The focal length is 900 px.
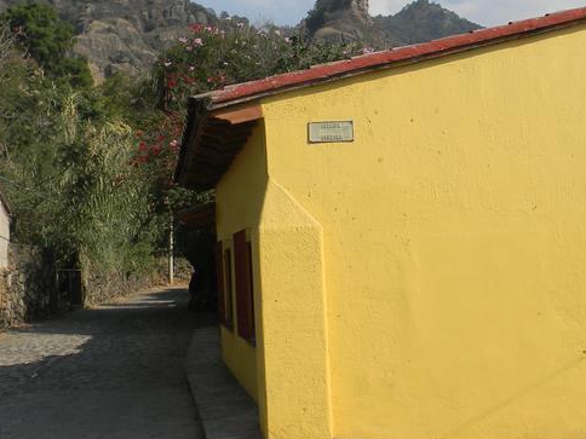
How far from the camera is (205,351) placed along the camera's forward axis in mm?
16657

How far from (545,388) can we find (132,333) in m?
15.2

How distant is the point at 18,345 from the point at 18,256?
6867 millimetres

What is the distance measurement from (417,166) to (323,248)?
43.7 inches

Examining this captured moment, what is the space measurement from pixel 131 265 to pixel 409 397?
30340 millimetres

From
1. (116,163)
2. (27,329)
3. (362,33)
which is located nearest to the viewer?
(27,329)

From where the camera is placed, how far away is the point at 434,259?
26.2ft

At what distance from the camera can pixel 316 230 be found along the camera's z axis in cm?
772

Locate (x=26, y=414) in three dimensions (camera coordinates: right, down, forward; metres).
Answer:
(-3.19, 2.32, 10.94)

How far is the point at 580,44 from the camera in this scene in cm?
808

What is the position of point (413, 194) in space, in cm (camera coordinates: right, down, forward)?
(108, -23, 800)

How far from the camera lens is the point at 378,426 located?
7.92 m

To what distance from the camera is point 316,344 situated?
770 cm

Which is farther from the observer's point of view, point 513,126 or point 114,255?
point 114,255

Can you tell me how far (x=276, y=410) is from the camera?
7.74m

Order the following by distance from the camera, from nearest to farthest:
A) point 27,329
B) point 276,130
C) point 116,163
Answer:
point 276,130
point 27,329
point 116,163

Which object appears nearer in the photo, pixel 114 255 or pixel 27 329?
pixel 27 329

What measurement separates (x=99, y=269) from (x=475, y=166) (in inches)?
1069

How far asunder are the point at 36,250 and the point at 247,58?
342 inches

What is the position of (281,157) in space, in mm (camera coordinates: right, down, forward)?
(-99, -546, 7913)

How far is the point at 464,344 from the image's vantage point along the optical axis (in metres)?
7.94

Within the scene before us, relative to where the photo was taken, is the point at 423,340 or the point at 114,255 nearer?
the point at 423,340

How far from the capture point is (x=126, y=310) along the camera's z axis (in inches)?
1219
